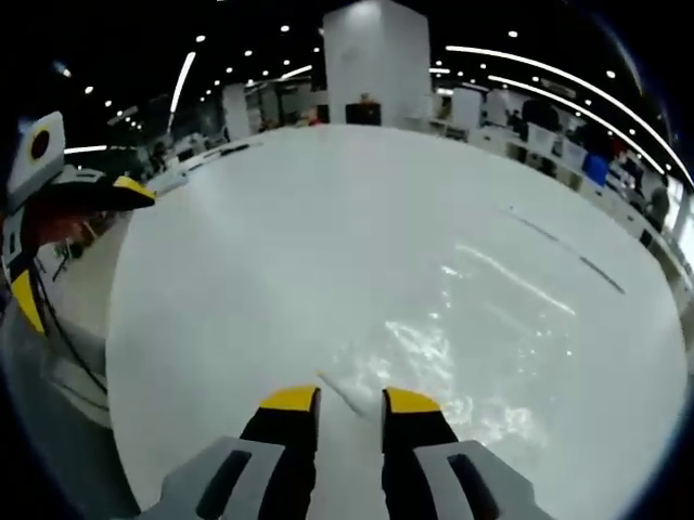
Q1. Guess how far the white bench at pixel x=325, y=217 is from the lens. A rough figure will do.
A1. The depth is 0.30m.

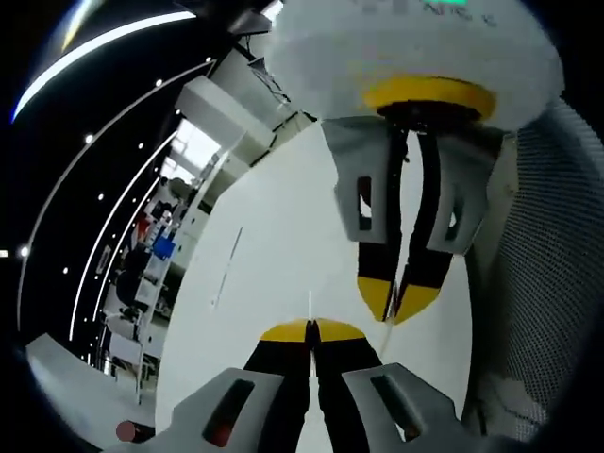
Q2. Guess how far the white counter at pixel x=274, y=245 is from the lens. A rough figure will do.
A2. The depth is 0.46m.

